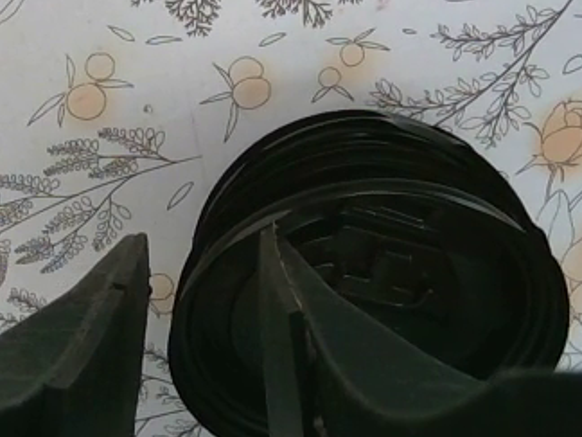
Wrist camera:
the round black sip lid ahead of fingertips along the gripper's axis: 0.4 inches
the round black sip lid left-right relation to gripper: right
